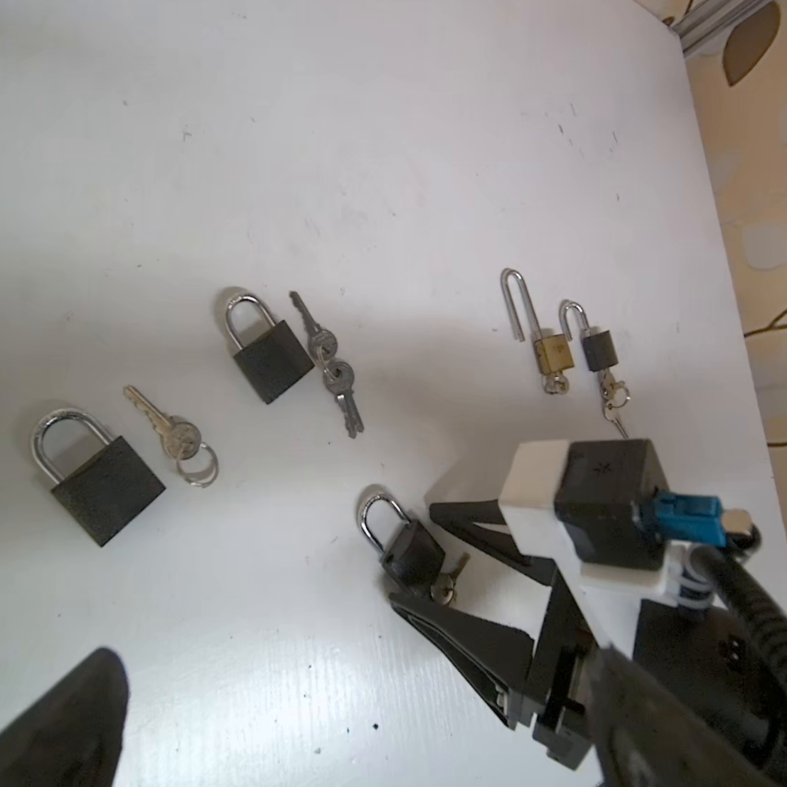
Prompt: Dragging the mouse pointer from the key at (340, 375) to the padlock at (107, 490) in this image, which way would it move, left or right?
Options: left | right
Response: left

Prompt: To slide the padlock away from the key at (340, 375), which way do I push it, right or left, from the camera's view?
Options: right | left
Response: left

